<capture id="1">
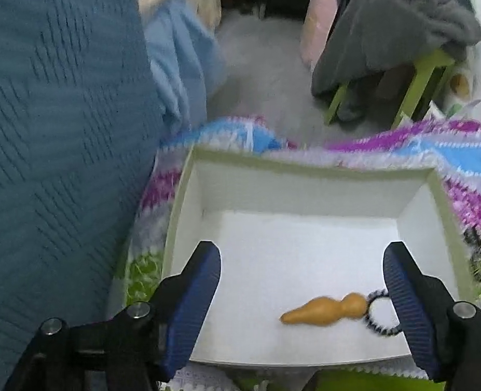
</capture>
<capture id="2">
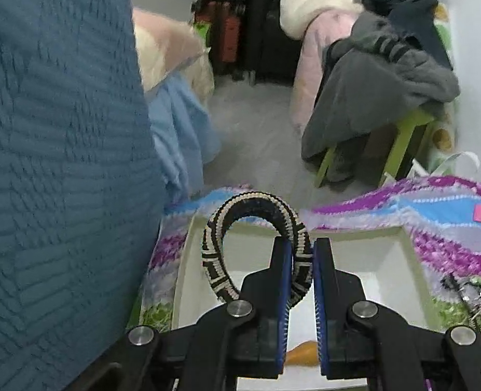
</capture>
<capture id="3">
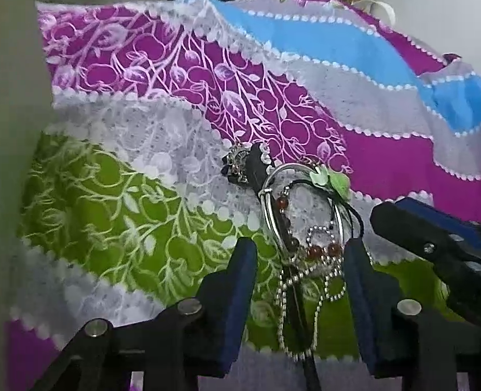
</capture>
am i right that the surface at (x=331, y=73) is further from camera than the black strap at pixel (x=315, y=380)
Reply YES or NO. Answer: YES.
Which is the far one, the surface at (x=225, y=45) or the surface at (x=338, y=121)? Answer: surface at (x=338, y=121)
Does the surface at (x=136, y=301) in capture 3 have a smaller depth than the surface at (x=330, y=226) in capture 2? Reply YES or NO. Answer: YES.
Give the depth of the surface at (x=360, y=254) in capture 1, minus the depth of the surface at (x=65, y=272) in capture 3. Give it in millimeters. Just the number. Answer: 215
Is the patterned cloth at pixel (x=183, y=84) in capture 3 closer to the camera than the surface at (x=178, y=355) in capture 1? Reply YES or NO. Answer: NO.
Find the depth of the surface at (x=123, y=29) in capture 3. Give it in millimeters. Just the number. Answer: 179
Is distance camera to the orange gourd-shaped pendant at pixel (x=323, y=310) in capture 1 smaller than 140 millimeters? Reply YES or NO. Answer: NO.
